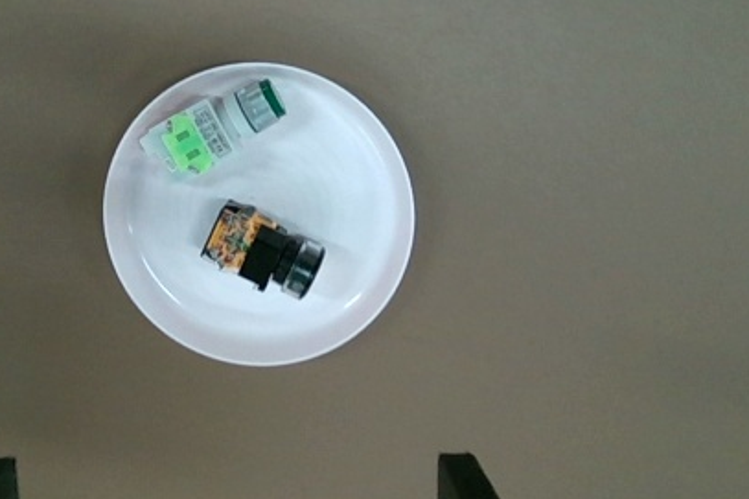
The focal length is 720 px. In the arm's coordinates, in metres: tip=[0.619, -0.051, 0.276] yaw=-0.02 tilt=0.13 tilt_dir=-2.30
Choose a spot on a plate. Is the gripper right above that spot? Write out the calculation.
Plate: pixel (326, 174)
Where the gripper would land: (292, 208)
Gap right in the image ≈ 0.021 m
Gap up in the image ≈ 0.021 m
Image right, in the arm's axes = (cos(yaw), sin(yaw)) = (cos(-0.02), sin(-0.02)) = (1.000, -0.020)
Image up, in the arm's axes = (-sin(yaw), cos(yaw)) = (0.020, 1.000)
Move = gap right × image right + gap up × image up = 0.021 × (1.000, -0.020) + 0.021 × (0.020, 1.000) = (0.021, 0.021) m
Goal = tip + move = (0.619, -0.051) + (0.021, 0.021) = (0.640, -0.030) m
Distance to move = √(0.021² + 0.021²) = 0.030 m
Lined up (within 0.02 m)? 0.030 ≥ 0.02, so no
